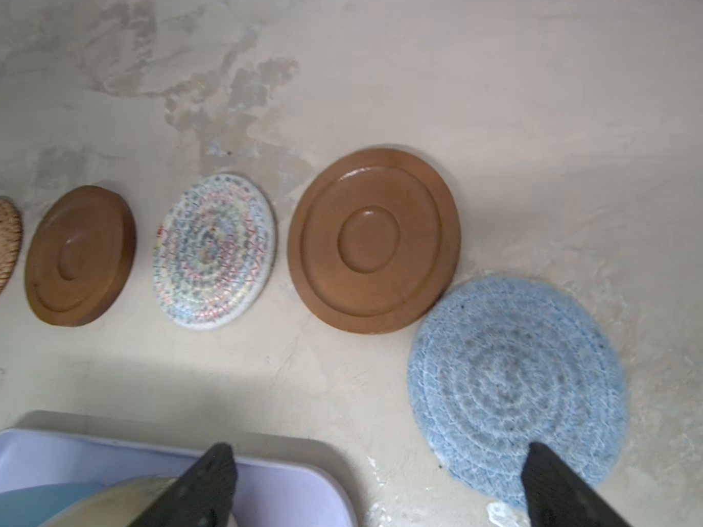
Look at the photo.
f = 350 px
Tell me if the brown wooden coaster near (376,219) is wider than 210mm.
Nope.

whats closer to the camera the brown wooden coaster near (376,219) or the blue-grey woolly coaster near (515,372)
The blue-grey woolly coaster.

